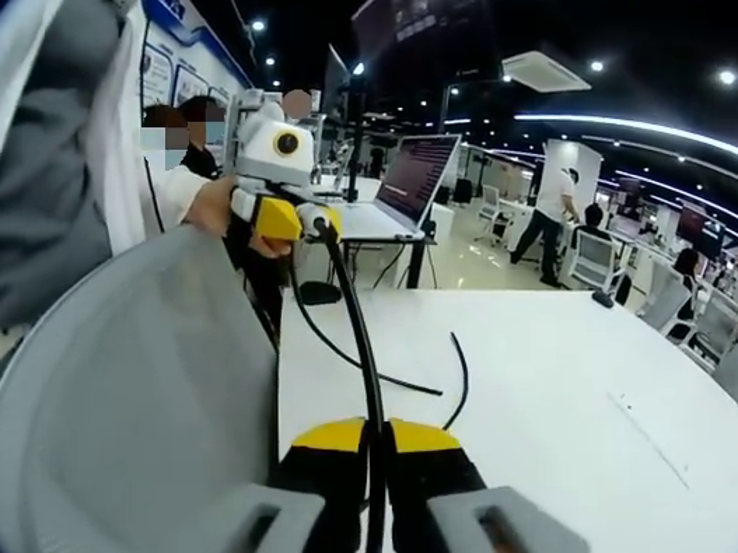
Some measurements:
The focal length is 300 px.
Seen from the camera, pixel 602,403 lies at a depth of 1.2 feet.
The camera sees pixel 521,139 at a depth of 16.3 feet.
Going straight from pixel 514,221 to pixel 602,403 covers 14.0 feet.
